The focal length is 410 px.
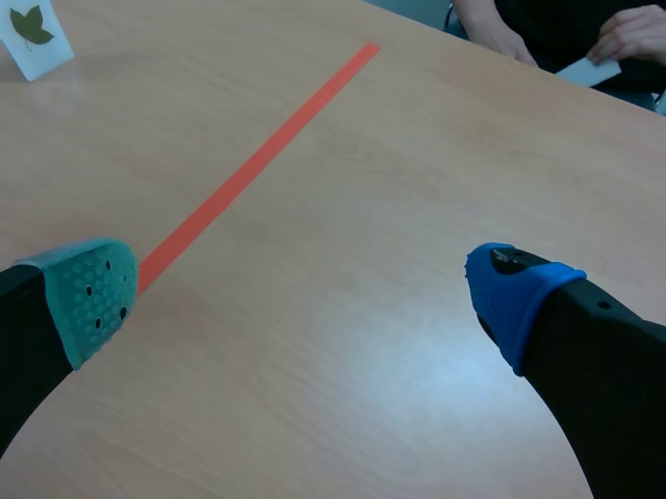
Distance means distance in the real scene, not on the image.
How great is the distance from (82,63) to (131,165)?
17.9cm

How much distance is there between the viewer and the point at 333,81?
492 mm

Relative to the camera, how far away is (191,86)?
459 millimetres

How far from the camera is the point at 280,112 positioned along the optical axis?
451 millimetres

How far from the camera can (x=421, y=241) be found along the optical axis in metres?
0.378

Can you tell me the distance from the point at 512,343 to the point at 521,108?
493mm

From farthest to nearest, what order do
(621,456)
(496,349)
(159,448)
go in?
1. (496,349)
2. (159,448)
3. (621,456)

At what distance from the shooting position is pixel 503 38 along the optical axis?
71.6 centimetres

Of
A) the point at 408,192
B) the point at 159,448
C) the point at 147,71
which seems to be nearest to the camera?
the point at 159,448

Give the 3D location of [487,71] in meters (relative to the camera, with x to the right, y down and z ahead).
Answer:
(0.199, -0.237, 0.542)

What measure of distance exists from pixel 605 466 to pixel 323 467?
23.3 cm

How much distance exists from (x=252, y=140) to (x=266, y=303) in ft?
0.609

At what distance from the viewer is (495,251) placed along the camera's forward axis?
101 millimetres

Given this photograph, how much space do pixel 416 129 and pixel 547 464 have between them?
0.344 metres

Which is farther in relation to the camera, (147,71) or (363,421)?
(147,71)

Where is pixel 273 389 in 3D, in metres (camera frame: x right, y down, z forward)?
(-0.048, 0.102, 0.293)

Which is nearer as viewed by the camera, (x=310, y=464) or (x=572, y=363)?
(x=572, y=363)

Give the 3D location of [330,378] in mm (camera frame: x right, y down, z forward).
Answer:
(-7, 97, 302)

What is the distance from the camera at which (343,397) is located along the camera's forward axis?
0.296 m

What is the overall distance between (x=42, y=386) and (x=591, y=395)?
0.112 m

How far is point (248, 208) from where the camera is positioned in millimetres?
375

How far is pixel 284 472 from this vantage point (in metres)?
0.266
